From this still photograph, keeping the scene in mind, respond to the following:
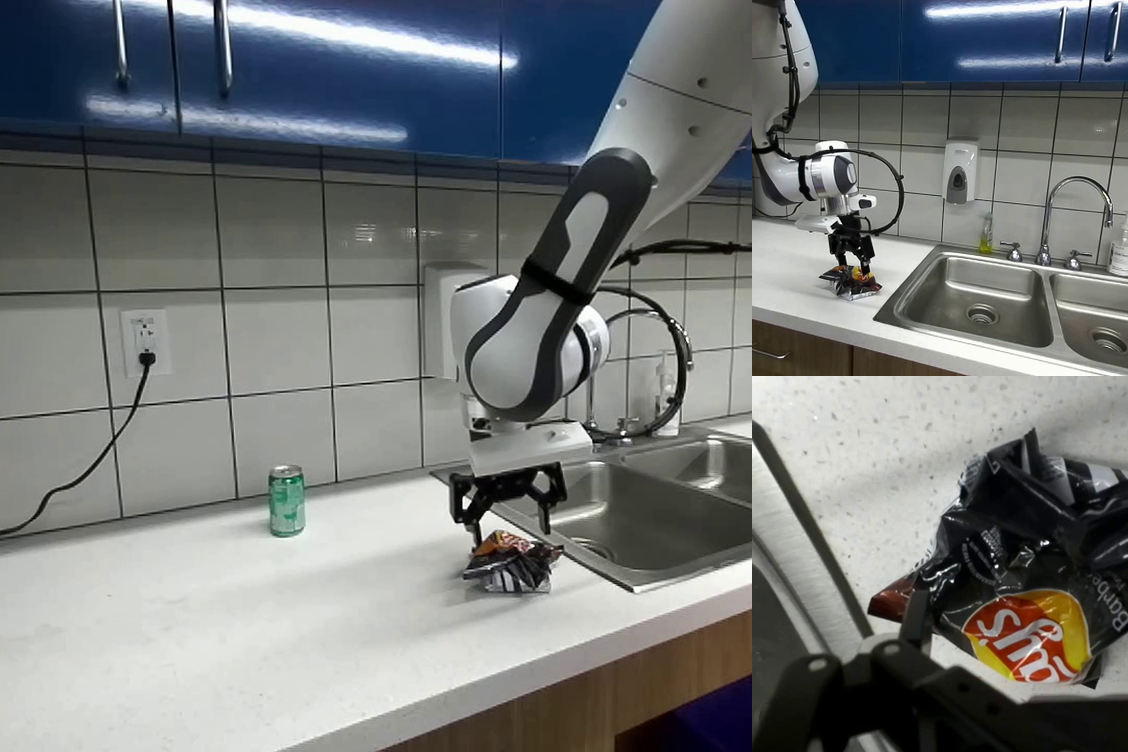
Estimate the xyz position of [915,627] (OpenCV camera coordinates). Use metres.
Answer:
(-0.008, 0.020, 0.134)

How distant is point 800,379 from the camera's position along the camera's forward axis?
0.191 metres

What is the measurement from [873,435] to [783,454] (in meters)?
0.048

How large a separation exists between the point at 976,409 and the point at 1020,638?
10.1 centimetres

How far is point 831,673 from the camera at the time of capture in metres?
0.106

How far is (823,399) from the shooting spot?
193mm

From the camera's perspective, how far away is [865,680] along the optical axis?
112 mm

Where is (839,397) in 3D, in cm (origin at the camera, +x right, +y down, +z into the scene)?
(-4.5, -7.6, 19.2)

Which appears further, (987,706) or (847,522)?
(847,522)

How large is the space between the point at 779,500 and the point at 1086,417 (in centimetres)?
15.3

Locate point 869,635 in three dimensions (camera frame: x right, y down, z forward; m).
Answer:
(-0.041, 0.042, 0.248)

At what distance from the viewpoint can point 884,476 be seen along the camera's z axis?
205mm

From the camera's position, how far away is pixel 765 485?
21.5cm

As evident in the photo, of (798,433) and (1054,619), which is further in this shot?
(798,433)

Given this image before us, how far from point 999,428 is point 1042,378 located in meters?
0.027

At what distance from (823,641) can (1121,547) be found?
186 millimetres

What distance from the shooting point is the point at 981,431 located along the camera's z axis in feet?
0.613

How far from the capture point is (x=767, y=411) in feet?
0.660

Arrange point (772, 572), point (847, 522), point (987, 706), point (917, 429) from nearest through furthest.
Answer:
point (987, 706) → point (917, 429) → point (847, 522) → point (772, 572)

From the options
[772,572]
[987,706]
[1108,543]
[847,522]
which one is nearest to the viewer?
[987,706]

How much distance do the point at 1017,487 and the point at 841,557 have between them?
120 mm

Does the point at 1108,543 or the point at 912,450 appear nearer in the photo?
the point at 1108,543

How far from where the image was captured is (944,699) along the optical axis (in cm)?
8.9
